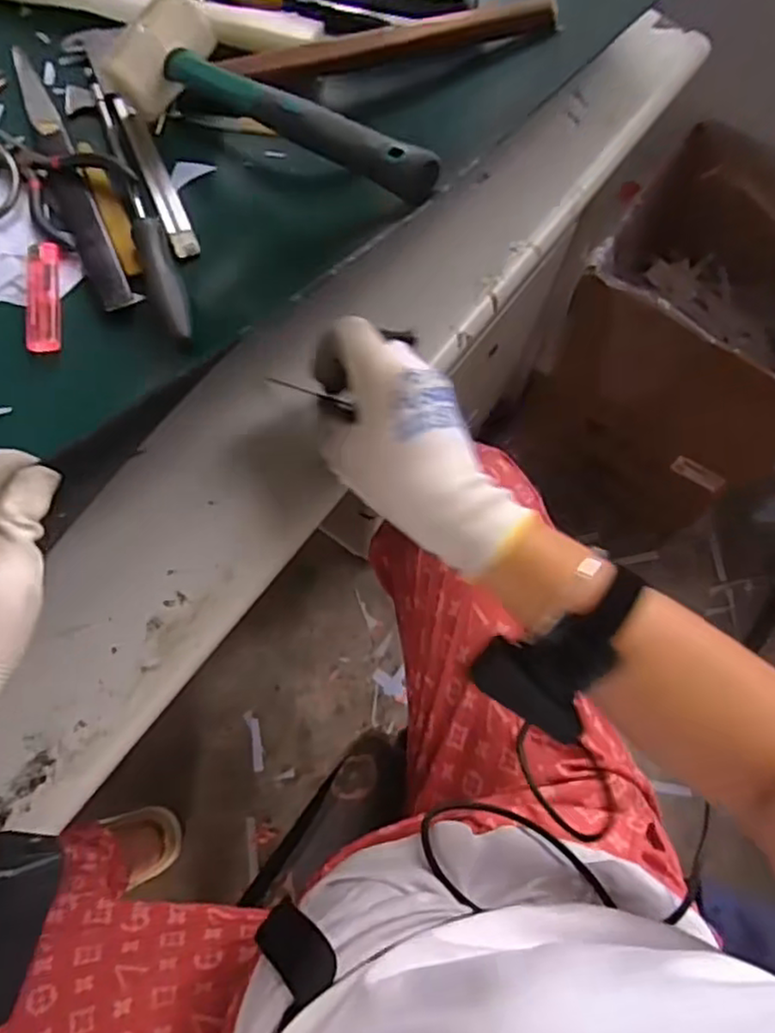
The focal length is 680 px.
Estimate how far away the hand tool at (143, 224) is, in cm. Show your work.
Opposite edges: (93, 72), (183, 342)
True span parallel to the image plane ≈ 19.5 cm
Span in pixels = √((183 − 93)² + (342 − 72)²) = 285 px
Depth = focal length × true span / span in pixels = 680 × 19.5 / 285 = 46.5 cm
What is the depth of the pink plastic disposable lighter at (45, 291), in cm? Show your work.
Opposite edges: (43, 241), (43, 355)
True span parallel to the image plane ≈ 7.5 cm
Span in pixels = 355 − 241 = 114 px
Depth = focal length × true span / span in pixels = 680 × 7.5 / 114 = 44.7 cm
